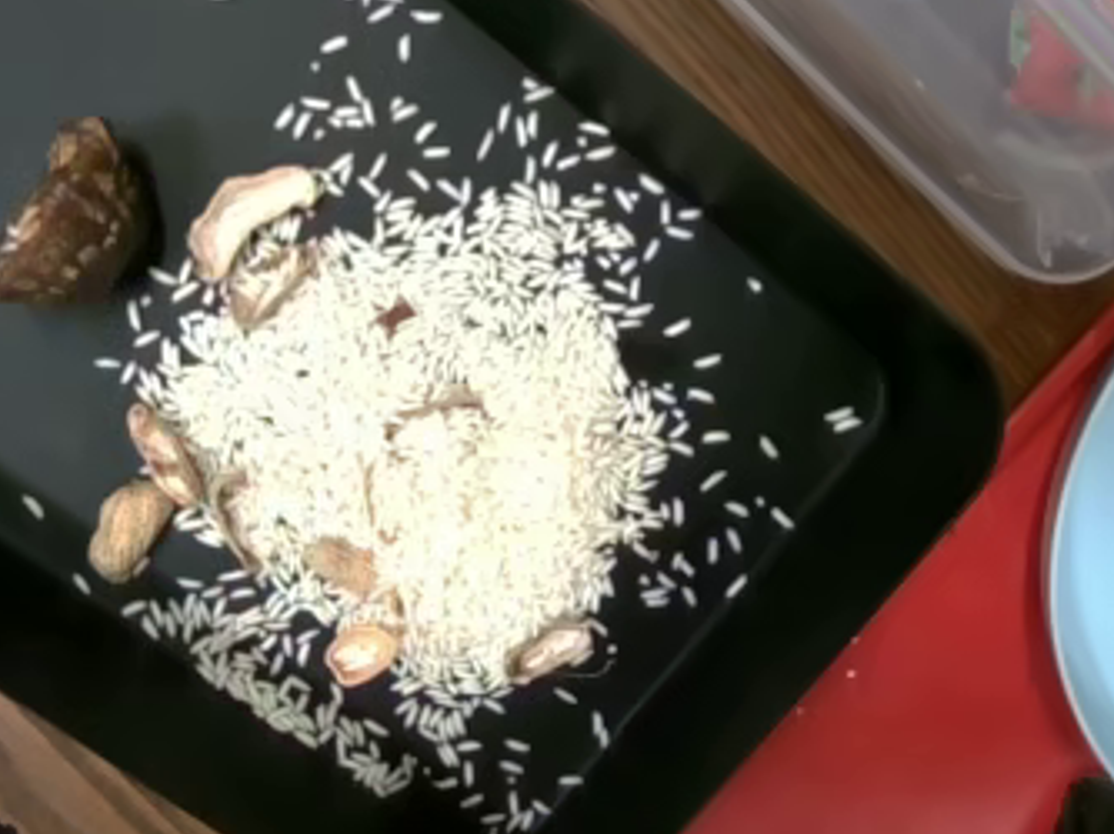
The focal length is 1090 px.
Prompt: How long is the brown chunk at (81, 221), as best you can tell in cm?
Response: 3.7

